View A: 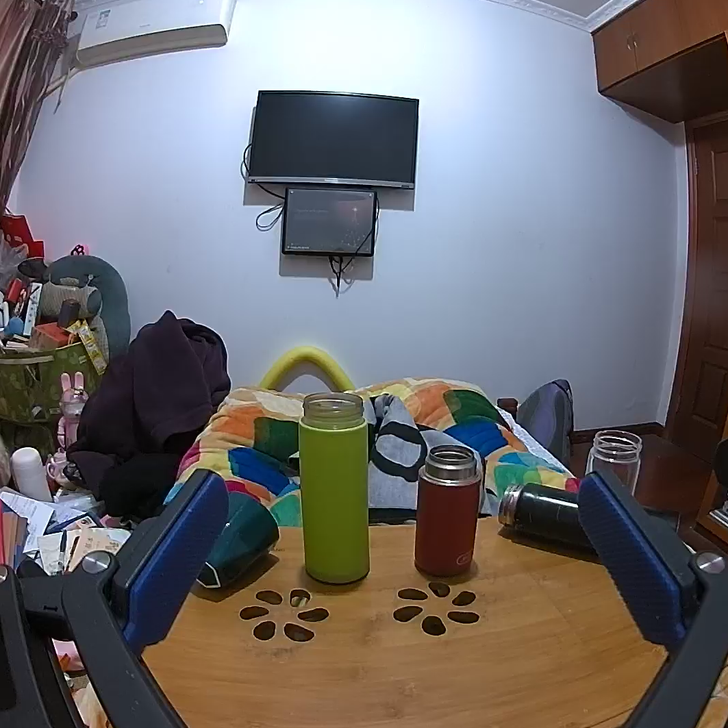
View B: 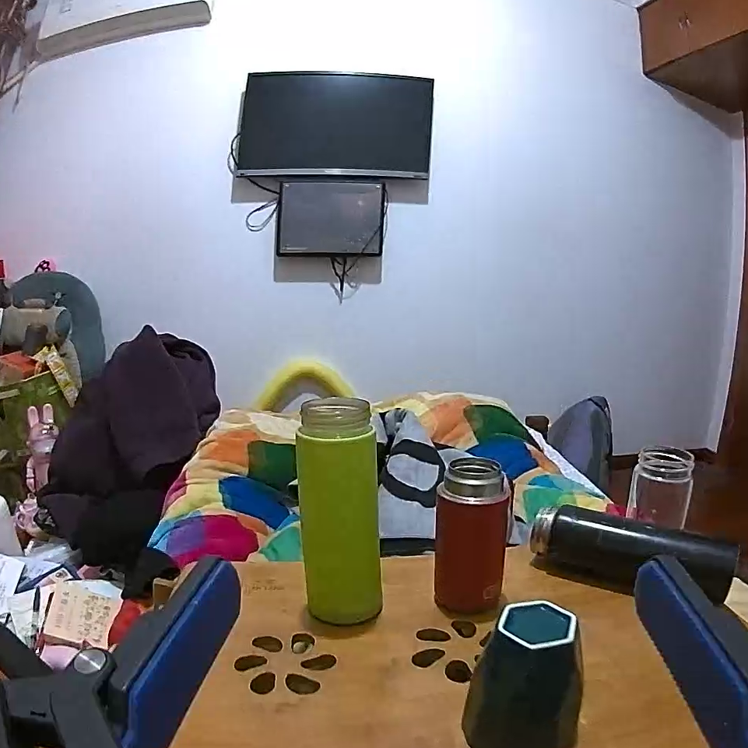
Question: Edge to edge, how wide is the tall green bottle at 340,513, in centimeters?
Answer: 6.0 cm

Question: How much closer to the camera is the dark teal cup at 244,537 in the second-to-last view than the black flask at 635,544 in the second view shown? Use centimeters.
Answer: 6.9 cm

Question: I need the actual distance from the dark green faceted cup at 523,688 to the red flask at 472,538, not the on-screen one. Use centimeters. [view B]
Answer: 15.9 cm

